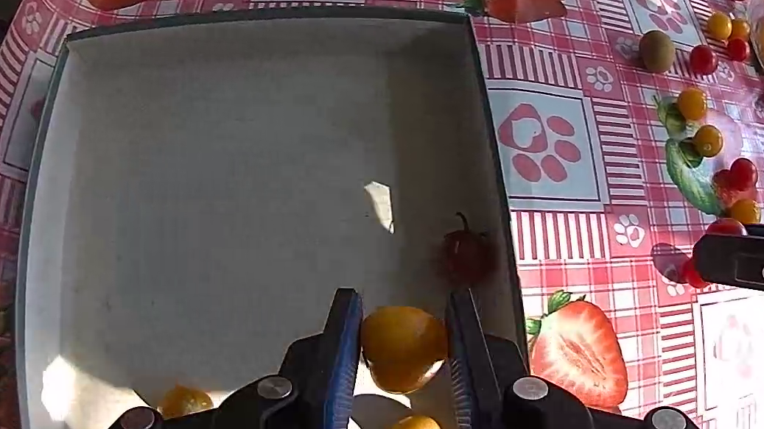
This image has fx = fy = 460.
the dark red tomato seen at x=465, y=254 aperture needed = 2.6 cm
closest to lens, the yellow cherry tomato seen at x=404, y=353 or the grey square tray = the yellow cherry tomato
